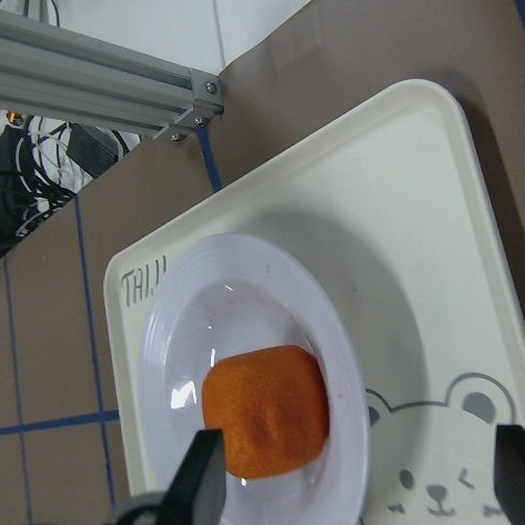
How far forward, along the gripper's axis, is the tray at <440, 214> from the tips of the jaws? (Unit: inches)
4.6 inches.
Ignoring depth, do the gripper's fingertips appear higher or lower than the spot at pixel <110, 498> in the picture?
Higher.
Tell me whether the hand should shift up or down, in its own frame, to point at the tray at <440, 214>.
Up.
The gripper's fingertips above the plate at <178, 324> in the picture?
No.
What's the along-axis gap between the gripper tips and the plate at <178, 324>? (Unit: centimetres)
22.3 centimetres.
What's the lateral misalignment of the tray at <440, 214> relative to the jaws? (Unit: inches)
Right 2.0 inches.
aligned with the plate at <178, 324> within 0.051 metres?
No.
